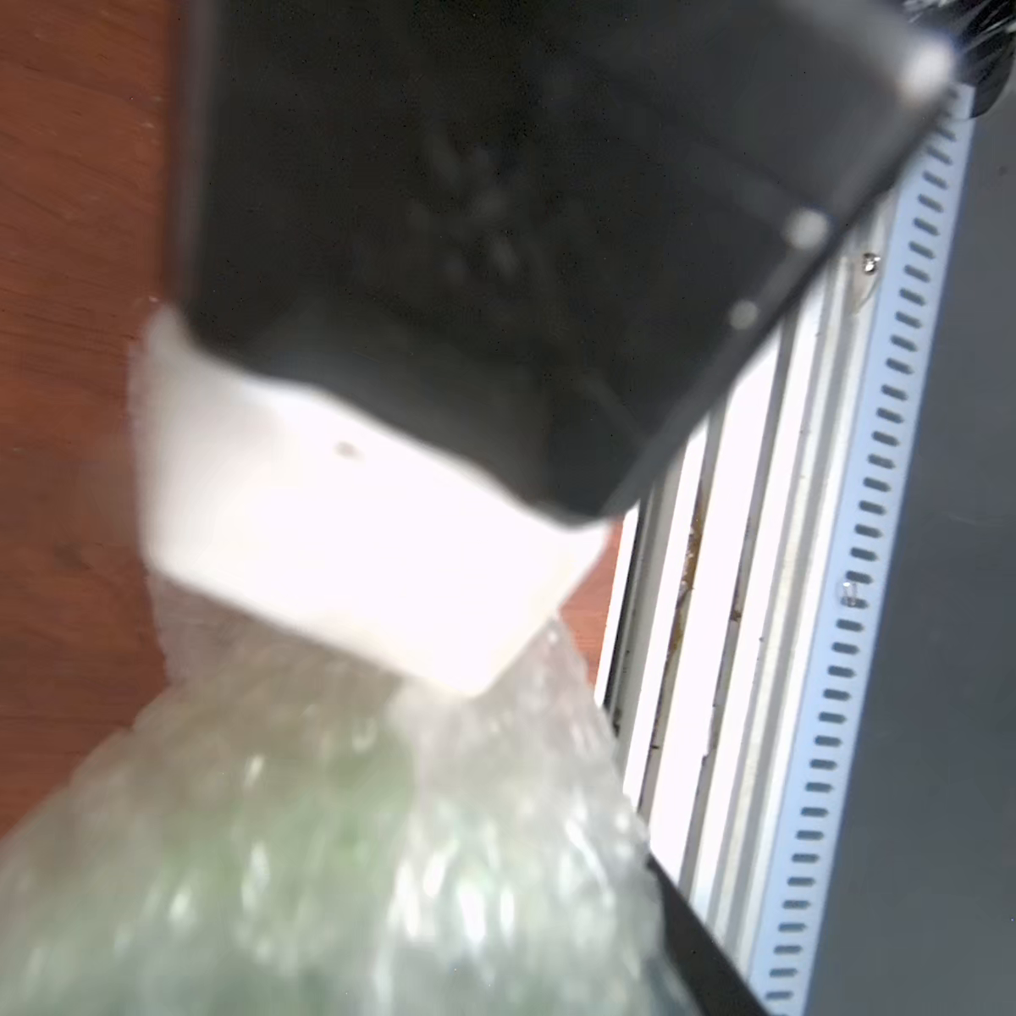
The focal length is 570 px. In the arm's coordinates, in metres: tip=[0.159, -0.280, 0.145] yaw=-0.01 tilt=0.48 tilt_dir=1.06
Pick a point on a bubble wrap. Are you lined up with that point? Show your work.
Bubble wrap: at (332, 841)
Going straight down, the gripper lands at: (396, 645)
Error right in the image: about -0.023 m
Error up in the image: about 0.027 m (as if seen from straight overhead; perspective puts the point's pixel below the landing spot)
Image right, in the arm's axes = (cos(yaw), sin(yaw)) = (cos(-0.01), sin(-0.01)) = (1.000, -0.010)
Image up, in the arm's axes = (-sin(yaw), cos(yaw)) = (0.010, 1.000)
Move = error right * image right + error up * image up = -0.023 * (1.000, -0.010) + 0.027 * (0.010, 1.000) = (-0.023, 0.027) m
New position = tip + move = (0.159, -0.280) + (-0.023, 0.027) = (0.136, -0.253) m
Distance to move = sqrt((-0.023)^2 + 0.027^2) = 0.035 m
Lined up (within 0.02 m)? 0.035 >= 0.02, so no
